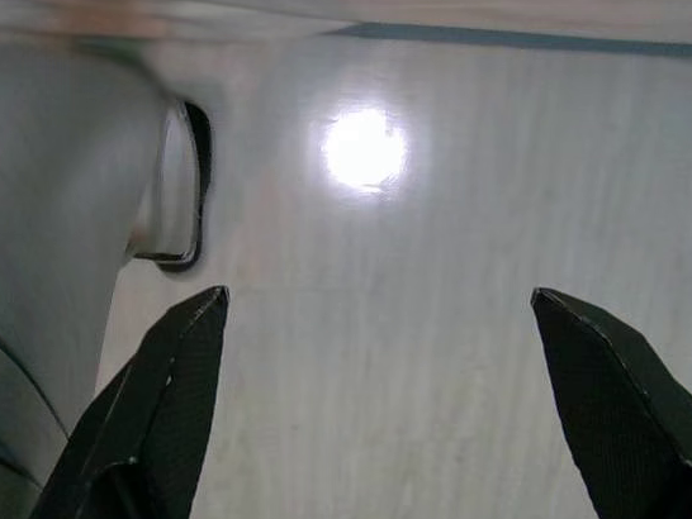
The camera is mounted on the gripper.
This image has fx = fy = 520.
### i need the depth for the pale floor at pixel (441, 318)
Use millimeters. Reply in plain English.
The camera sees the pale floor at pixel (441, 318) at a depth of 669 mm.

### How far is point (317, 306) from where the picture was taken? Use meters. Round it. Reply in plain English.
The estimated depth of point (317, 306) from the camera is 0.65 m.

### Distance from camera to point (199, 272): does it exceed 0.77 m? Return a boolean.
false

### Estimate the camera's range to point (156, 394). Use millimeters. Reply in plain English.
In this image, the depth of point (156, 394) is roughly 75 mm.

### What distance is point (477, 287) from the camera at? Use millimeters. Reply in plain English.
Point (477, 287) has a depth from the camera of 659 mm.

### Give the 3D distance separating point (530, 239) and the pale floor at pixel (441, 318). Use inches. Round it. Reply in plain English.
The estimated distance from the pale floor at pixel (441, 318) to point (530, 239) is 6 in.

